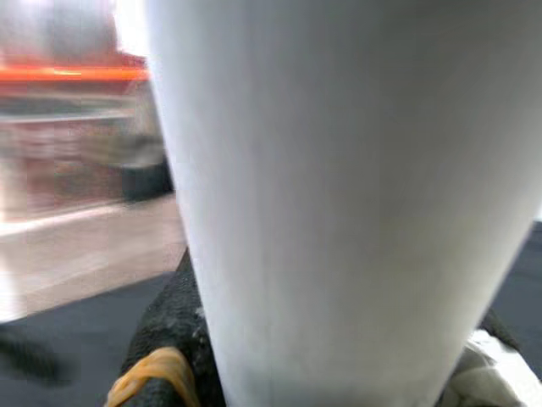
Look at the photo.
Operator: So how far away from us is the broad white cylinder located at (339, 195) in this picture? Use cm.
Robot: 4.4
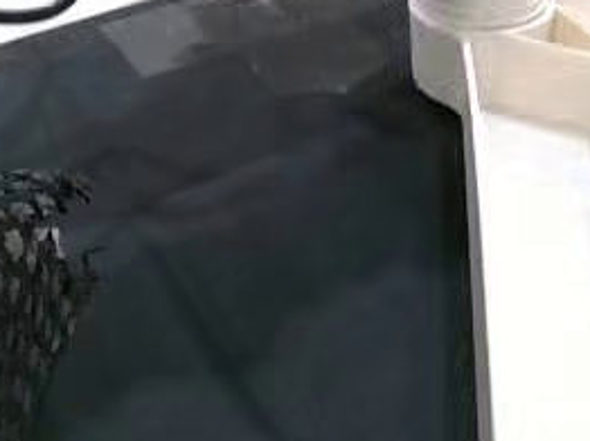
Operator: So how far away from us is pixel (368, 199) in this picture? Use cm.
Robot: 35.6
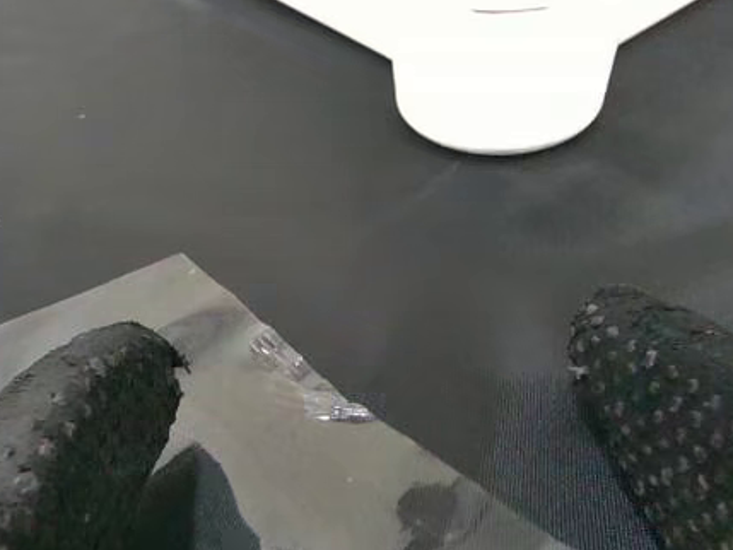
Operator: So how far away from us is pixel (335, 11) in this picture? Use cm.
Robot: 21.4
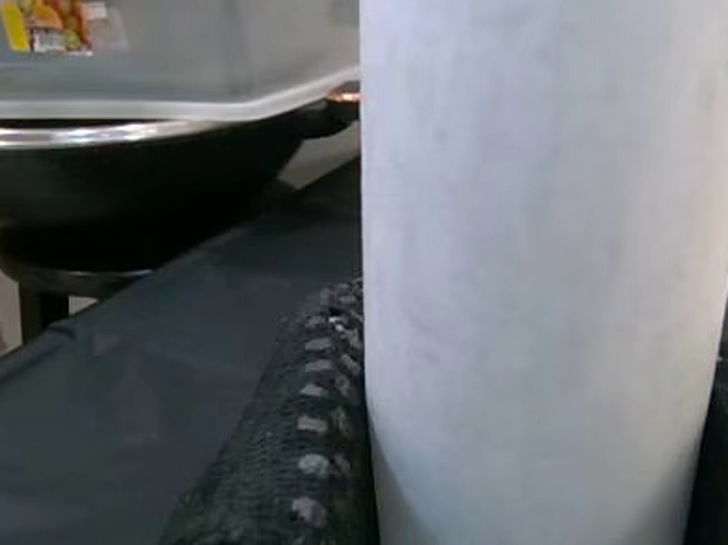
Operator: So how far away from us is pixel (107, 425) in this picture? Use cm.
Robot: 32.0
